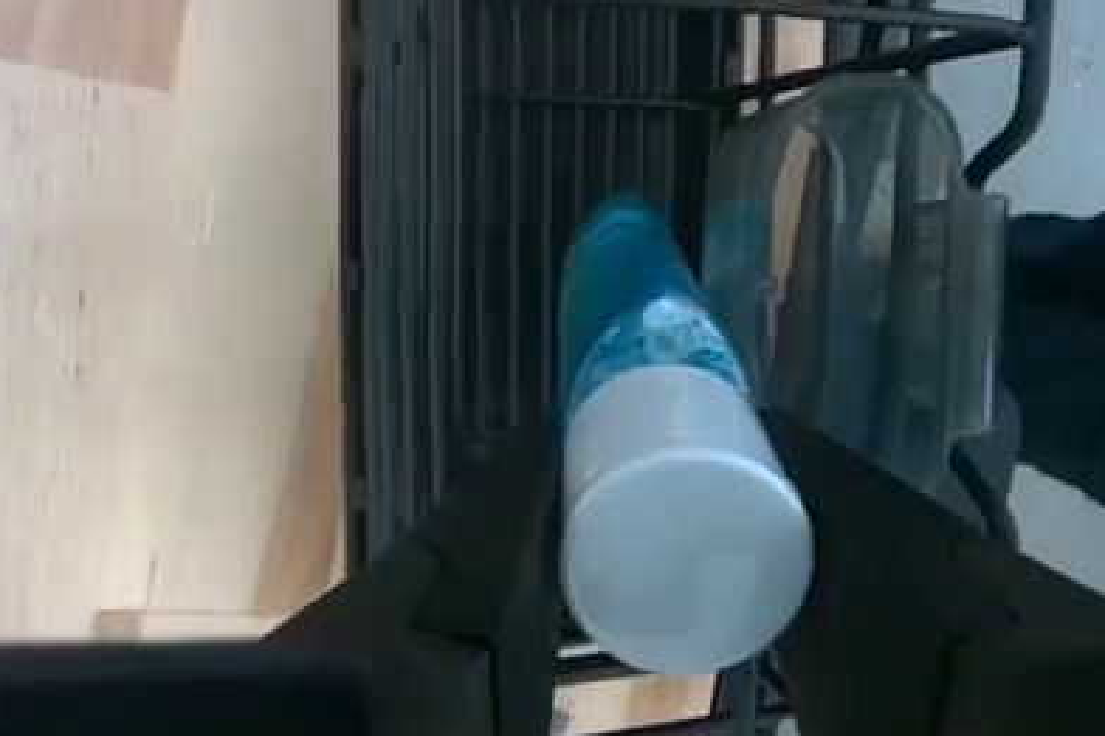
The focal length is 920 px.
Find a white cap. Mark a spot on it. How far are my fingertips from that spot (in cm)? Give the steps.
Where the fingertips would meet: pixel (665, 448), depth ≈ 11.0 cm
White cap: pixel (683, 517), depth ≈ 8.0 cm
Ahead = object depth - fingertip depth = 8.0 - 11.0 = -3.0 cm
Right of the fingertips ≈ -0.1 cm
Down from the fingertips ≈ 0.1 cm
Straight-line distance = √(ahead² + right² + down²) = √((-3.0)² + (-0.1)² + 0.1²) = 3.0 cm
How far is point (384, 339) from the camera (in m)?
0.175
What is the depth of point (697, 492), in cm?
8.0
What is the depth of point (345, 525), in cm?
18.8
